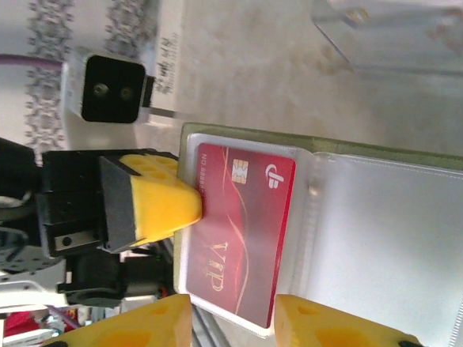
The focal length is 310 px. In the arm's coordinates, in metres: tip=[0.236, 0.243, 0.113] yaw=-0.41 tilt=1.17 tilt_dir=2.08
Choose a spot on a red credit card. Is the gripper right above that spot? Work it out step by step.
Red credit card: pixel (244, 186)
Spot straight below the gripper: (375, 292)
Gap right in the image ≈ -0.041 m
Gap up in the image ≈ 0.047 m
Image right, in the arm's axes = (cos(yaw), sin(yaw)) = (cos(-0.41), sin(-0.41)) = (0.917, -0.399)
Image up, in the arm's axes = (-sin(yaw), cos(yaw)) = (0.399, 0.917)
Move = gap right × image right + gap up × image up = -0.041 × (0.917, -0.399) + 0.047 × (0.399, 0.917) = (-0.019, 0.059) m
New position = tip + move = (0.236, 0.243) + (-0.019, 0.059) = (0.217, 0.302) m
Distance to move = √((-0.019)² + 0.059²) = 0.062 m
Lined up (within 0.02 m)? 0.062 ≥ 0.02, so no
